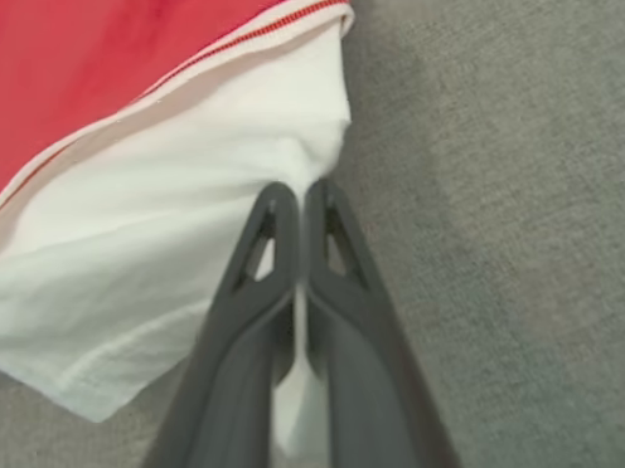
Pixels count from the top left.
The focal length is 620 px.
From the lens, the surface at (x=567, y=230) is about 154 millimeters away.
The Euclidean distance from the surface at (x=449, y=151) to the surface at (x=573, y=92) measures 36 millimeters.
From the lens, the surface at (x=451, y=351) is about 159 millimeters away.
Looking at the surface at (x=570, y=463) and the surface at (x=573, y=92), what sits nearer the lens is the surface at (x=570, y=463).
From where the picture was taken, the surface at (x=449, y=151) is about 174 millimeters away.
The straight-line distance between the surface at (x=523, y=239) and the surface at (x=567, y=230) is 10 millimeters.
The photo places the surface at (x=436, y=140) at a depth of 176 millimeters.
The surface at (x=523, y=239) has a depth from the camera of 158 millimeters.
